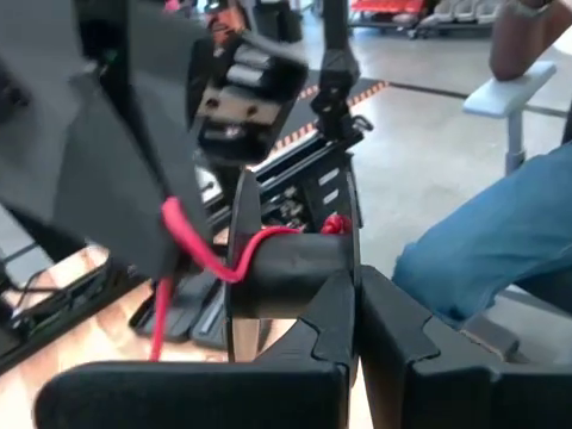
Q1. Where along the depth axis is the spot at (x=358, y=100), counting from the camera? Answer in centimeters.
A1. 271.8 cm or so.

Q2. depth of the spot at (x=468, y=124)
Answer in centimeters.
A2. About 209.4 cm from the camera.

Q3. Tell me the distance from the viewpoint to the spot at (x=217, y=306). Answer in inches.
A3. I'd estimate 19.2 in.

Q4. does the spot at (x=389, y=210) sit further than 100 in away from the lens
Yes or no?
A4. no

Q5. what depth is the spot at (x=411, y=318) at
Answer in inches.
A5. Approximately 2.8 in.

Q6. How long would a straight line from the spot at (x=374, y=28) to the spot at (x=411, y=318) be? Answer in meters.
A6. Looks like 4.170 m.

